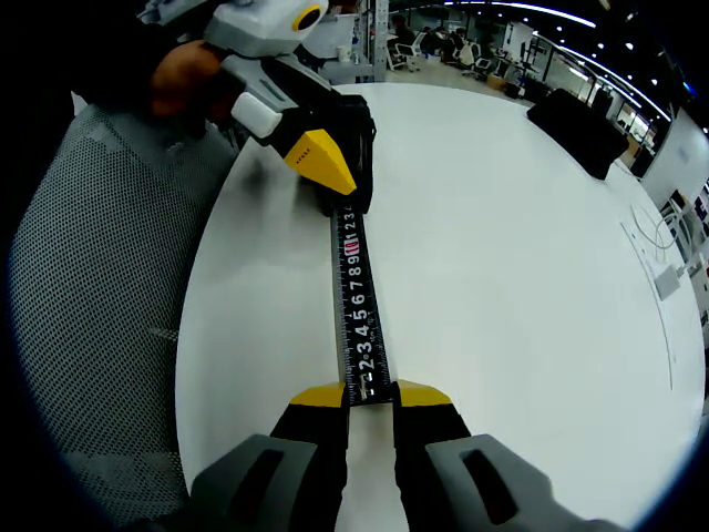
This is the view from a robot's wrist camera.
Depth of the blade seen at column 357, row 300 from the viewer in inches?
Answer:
approximately 5.4 in
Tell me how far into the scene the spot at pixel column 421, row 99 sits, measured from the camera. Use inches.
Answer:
approximately 13.4 in
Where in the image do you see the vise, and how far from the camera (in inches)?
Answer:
not in view
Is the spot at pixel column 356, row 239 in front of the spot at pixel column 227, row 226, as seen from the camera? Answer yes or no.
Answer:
yes
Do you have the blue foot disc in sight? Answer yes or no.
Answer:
no
